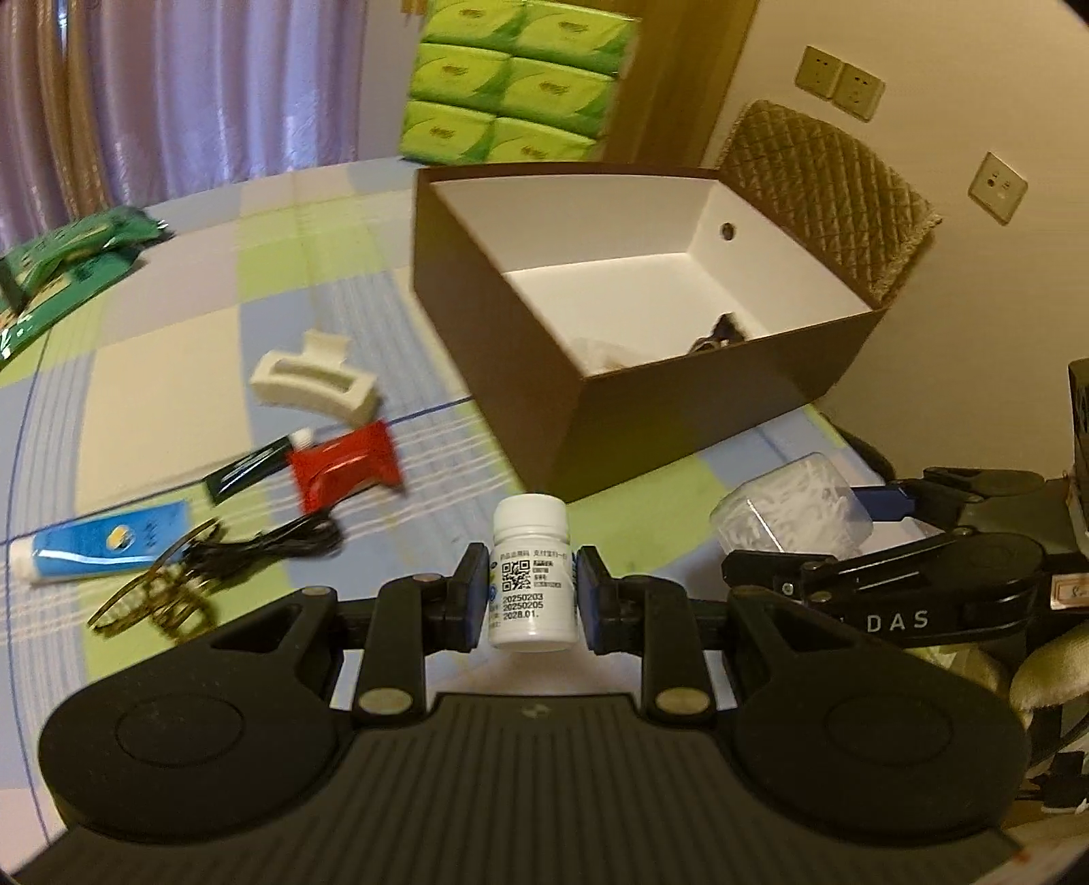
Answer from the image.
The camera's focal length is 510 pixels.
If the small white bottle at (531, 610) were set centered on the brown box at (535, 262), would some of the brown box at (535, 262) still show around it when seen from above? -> Yes.
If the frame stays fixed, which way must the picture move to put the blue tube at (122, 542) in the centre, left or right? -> Right.
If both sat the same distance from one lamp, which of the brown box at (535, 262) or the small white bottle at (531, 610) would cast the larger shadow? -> The brown box.
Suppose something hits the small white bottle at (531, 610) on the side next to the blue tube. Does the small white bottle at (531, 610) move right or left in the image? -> Right.
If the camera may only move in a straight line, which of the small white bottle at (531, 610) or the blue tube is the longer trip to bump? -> The blue tube.
